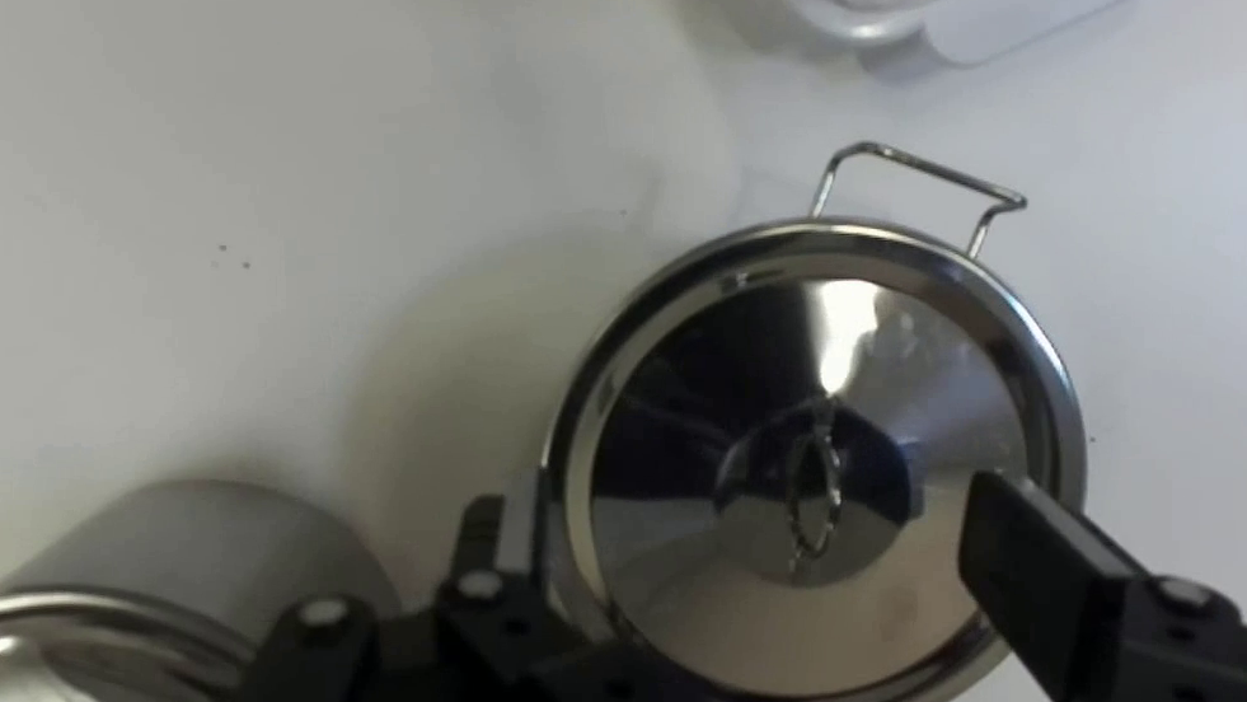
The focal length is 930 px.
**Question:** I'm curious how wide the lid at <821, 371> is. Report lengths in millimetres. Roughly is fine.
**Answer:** roughly 73 millimeters

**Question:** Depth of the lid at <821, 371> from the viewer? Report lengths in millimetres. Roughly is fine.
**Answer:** roughly 166 millimeters

